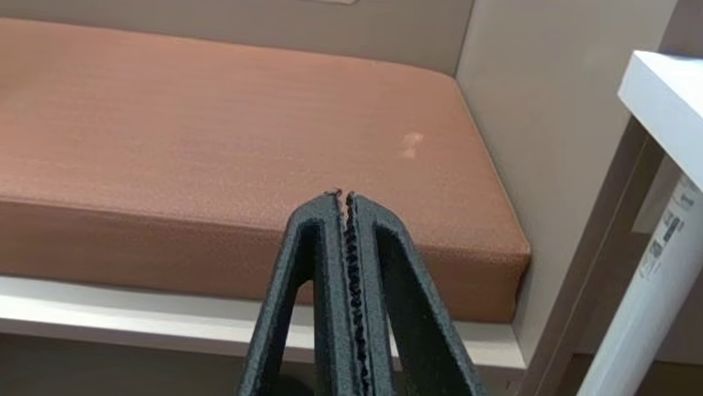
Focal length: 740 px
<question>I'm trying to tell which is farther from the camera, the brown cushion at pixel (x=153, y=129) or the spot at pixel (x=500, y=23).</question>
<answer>The spot at pixel (x=500, y=23).</answer>
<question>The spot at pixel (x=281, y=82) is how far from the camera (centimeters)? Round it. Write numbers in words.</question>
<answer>Ninety-one centimetres.</answer>
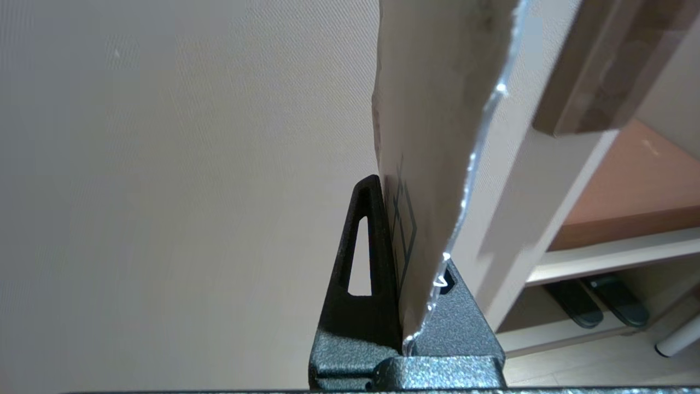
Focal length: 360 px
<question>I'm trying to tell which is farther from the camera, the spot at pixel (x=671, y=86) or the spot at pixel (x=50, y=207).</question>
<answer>The spot at pixel (x=671, y=86).</answer>
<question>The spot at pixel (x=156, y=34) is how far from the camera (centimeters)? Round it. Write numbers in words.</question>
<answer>Eighteen centimetres.</answer>
